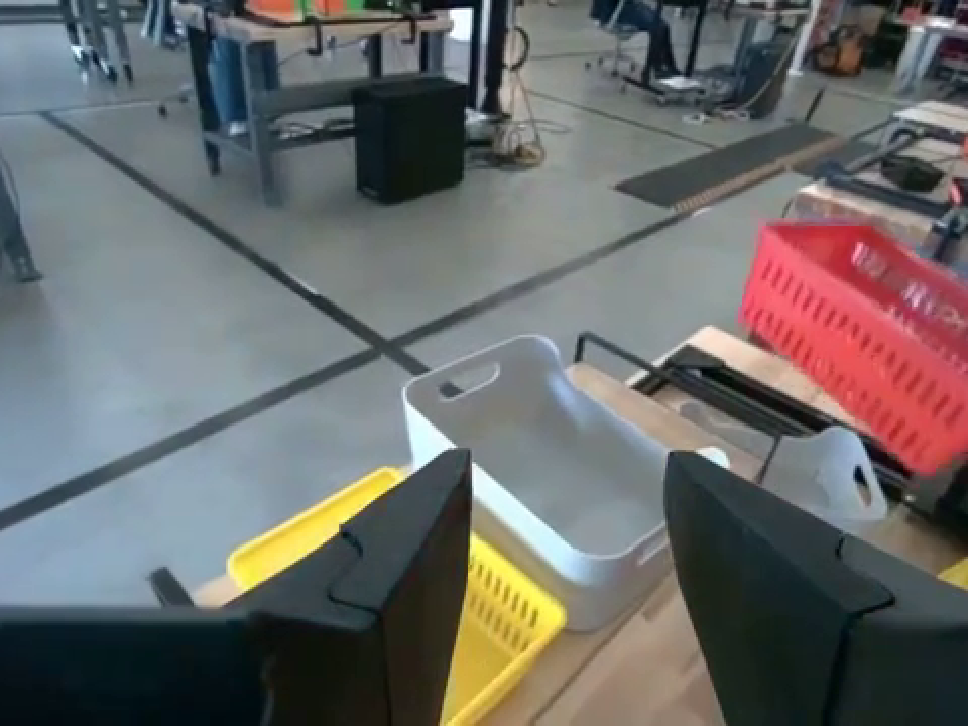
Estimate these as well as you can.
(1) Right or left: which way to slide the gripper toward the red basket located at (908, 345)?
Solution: Right.
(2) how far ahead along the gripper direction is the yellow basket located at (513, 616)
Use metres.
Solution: 0.204 m.
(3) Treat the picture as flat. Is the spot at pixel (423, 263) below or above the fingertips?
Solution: Above.
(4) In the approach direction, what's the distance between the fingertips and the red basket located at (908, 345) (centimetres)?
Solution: 18.9 cm.
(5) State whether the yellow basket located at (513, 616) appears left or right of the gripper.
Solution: Left.
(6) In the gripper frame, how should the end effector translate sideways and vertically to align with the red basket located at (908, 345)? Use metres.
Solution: Right 0.168 m, then down 0.037 m.
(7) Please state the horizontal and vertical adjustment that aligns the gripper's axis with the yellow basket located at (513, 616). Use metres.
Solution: Left 0.015 m, then down 0.204 m.
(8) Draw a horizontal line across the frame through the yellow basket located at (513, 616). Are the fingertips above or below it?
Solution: Above.
